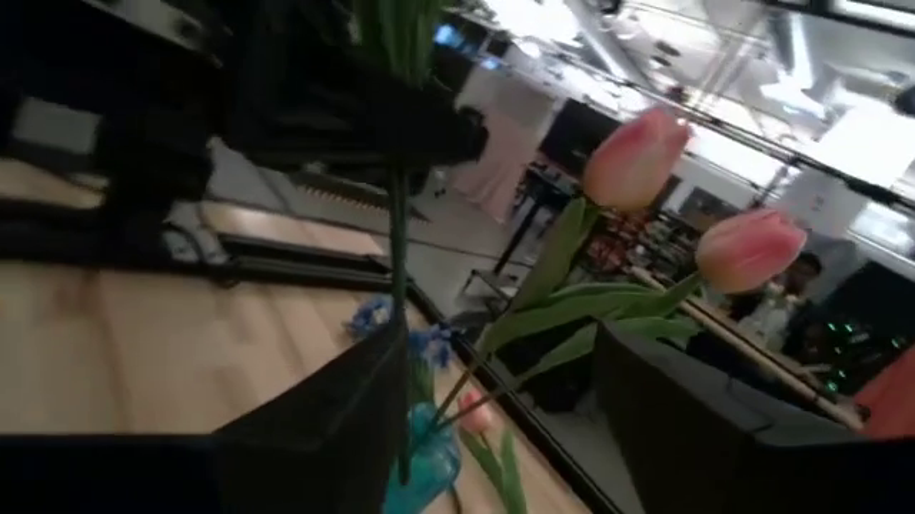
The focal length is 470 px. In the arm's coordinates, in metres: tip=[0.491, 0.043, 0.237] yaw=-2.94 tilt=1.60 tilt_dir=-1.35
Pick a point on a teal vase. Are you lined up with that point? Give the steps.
Teal vase: pixel (419, 471)
Where the gripper would land, going straight down: below the image
Error right in the image ≈ 0.051 m
Error up in the image ≈ 0.155 m
Image right, in the arm's axes = (cos(yaw), sin(yaw)) = (cos(-2.94), sin(-2.94)) = (-0.980, -0.200)
Image up, in the arm's axes = (-sin(yaw), cos(yaw)) = (0.200, -0.980)
Move = error right · image right + error up · image up = 0.051 · (-0.980, -0.200) + 0.155 · (0.200, -0.980) = (-0.019, -0.162) m
Goal = tip + move = (0.491, 0.043) + (-0.019, -0.162) = (0.472, -0.119) m
Length of the move = √((-0.019)² + (-0.162)²) = 0.163 m
Lined up (within 0.02 m)? 0.163 ≥ 0.02, so no
